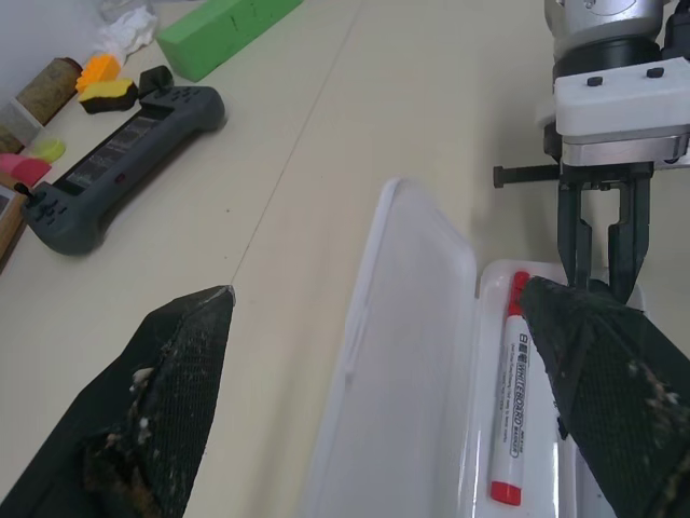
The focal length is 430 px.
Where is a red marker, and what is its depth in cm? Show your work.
Position in the image: (509, 439)
Edge pixels: (499, 387), (526, 389)
Size in pixels = sqrt((526 - 499)**2 + (389 - 387)**2) = 27 px
True size ~ 1.4 cm
Depth = focal length * true size / size in pixels = 430 * 1.4 / 27 = 22.3 cm
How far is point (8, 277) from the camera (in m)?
0.394
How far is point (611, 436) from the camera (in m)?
0.069
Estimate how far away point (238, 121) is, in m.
0.448
